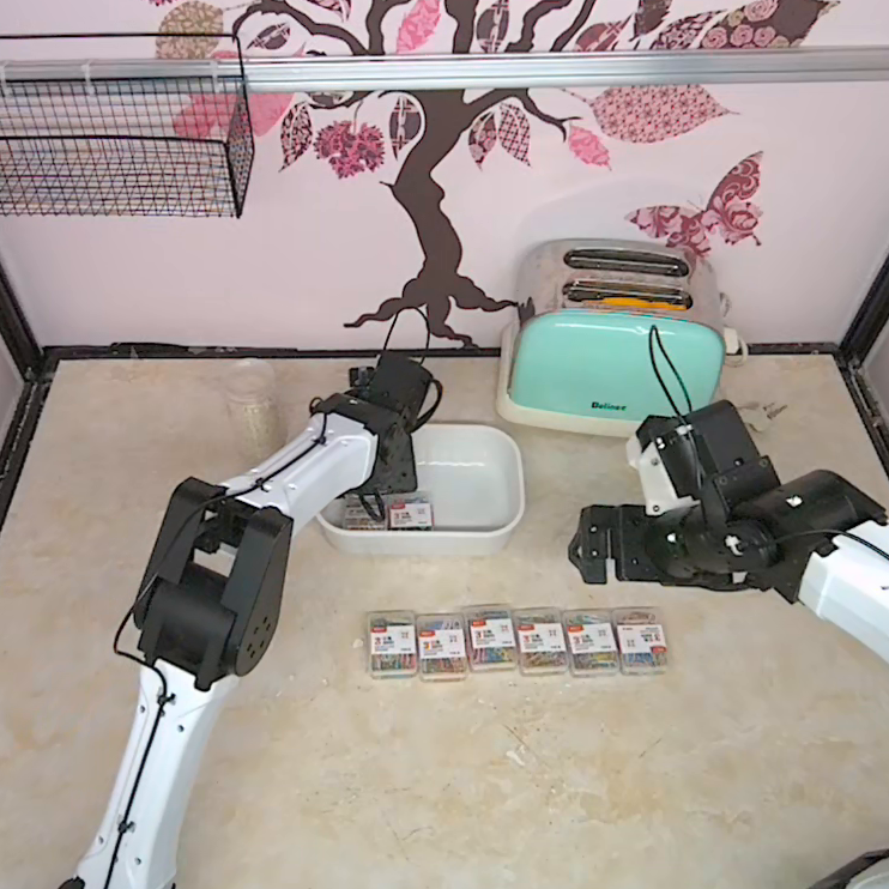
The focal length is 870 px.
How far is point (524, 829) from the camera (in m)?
0.833
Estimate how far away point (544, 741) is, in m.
0.884
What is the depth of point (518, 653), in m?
0.927
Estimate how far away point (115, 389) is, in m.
1.210
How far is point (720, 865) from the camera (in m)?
0.813
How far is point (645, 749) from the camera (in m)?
0.881
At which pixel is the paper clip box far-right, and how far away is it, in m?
(490, 632), 0.935 m
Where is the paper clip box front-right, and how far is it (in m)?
(642, 648), 0.928 m
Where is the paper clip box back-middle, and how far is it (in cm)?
(593, 633), 93.2 cm
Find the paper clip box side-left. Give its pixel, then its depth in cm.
(443, 637), 93.0 cm
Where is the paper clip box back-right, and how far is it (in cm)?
(543, 634), 93.2 cm
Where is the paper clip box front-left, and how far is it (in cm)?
(392, 636), 93.0 cm
